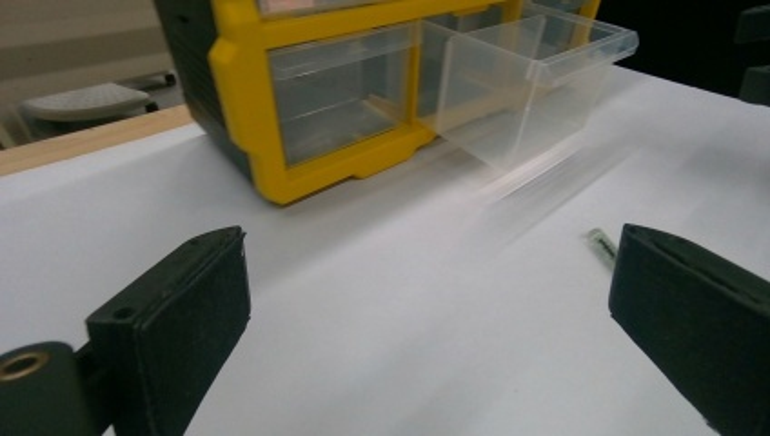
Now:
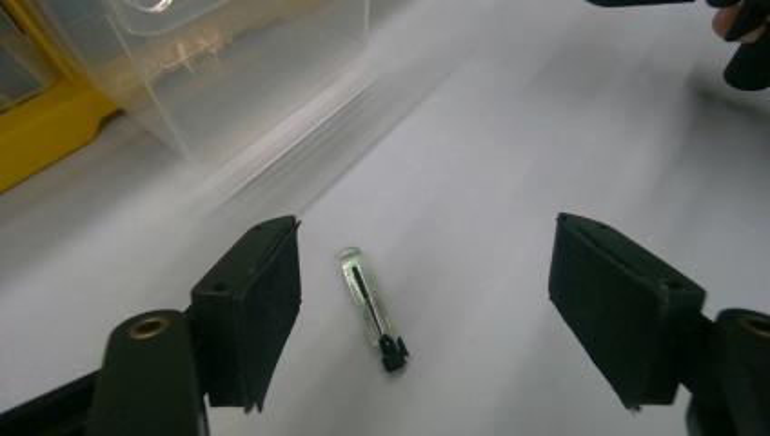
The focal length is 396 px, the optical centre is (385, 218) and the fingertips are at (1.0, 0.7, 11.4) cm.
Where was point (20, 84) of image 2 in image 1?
[383, 123]
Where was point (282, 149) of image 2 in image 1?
[528, 179]
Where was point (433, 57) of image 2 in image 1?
[617, 142]
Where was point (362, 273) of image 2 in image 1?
[607, 242]
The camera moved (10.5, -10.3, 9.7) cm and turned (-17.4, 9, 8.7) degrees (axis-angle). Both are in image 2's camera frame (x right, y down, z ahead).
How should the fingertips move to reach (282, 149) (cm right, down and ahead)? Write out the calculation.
Match in image 1: (528, 179)
Lens distortion: small
With the camera's turn undone = (528, 179) rotated by (17.4, -9, -8.7) degrees = (453, 36)
Parallax in x = 453 - 282 = 171 px
Pixels from centre = 453 - 385 = 68 px
Depth = (focal length × move right - pixels from centre × move ahead) / parallax = (396 × 10.5 - 68 × 9.7) / 171 = (4158 - 659.6) / 171 = 3498.4 / 171 = 20.5 cm
Right of the camera = (x - centre x) × depth / focal length = (282 - 385) × 20.5 / 396 = -5.3 cm
Down from the camera = (y - centre y) × depth / focal length = (149 - 218) × 20.5 / 396 = -3.6 cm
Offset = (right, down, depth) - fingertips = (-5.3, -3.6, 20.5) - (1.0, 0.7, 11.4) = (-6.3, -4.3, 9.1) cm
Is that point where the fingertips would close? no
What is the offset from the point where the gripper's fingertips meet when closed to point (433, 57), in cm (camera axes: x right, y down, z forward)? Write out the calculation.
Match in image 1: (617, 142)
Lens distortion: small
With the camera's turn undone = (617, 142) rotated by (17.4, -9, -8.7) degrees = (538, -16)
Parallax in x = 538 - 433 = 105 px
Pixels from centre = 538 - 385 = 153 px
Depth = (focal length × move right - pixels from centre × move ahead) / parallax = (396 × 10.5 - 153 × 9.7) / 105 = (4158 - 1484.1) / 105 = 2673.9 / 105 = 25.5 cm
Right of the camera = (x - centre x) × depth / focal length = (433 - 385) × 25.5 / 396 = 3.1 cm
Down from the camera = (y - centre y) × depth / focal length = (57 - 218) × 25.5 / 396 = -10.4 cm
Offset = (right, down, depth) - fingertips = (3.1, -10.4, 25.5) - (1.0, 0.7, 11.4) = (2.1, -11.1, 14.1) cm
Is that point where the fingertips would close? no
